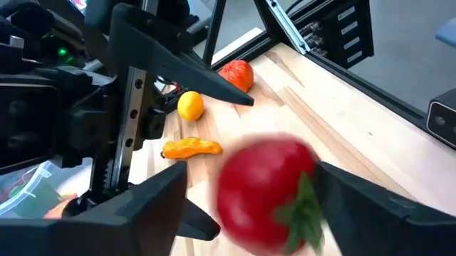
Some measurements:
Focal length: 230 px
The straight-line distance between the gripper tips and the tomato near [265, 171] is 0.010m.
